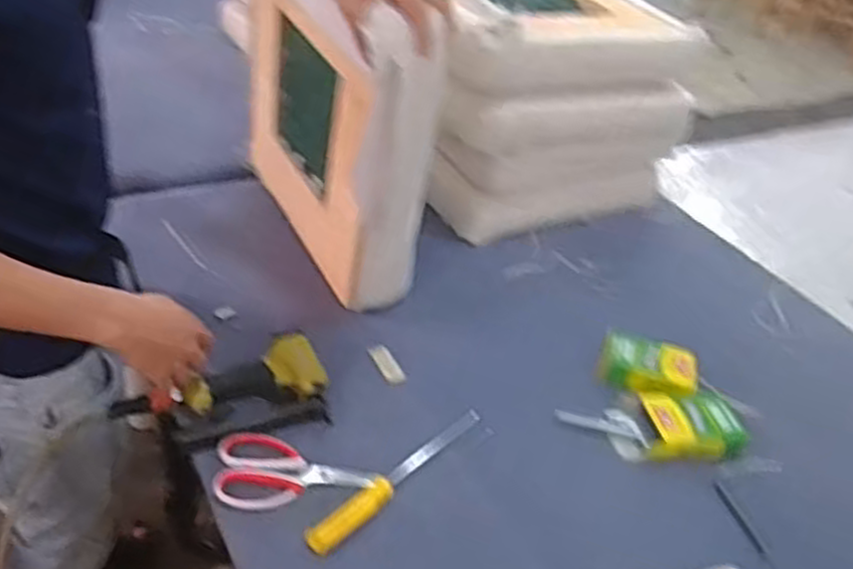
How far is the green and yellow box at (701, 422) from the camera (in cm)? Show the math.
Endpoints: (648, 428), (746, 426)
Physical size ≈ 12.1 cm
Apparent size = √((746 − 648)² + (428 − 426)²) = 98 px
Focal length ≈ 790 px
Depth = focal length × physical size ÷ apparent size = 790 × 12.1 ÷ 98 = 97.5 cm
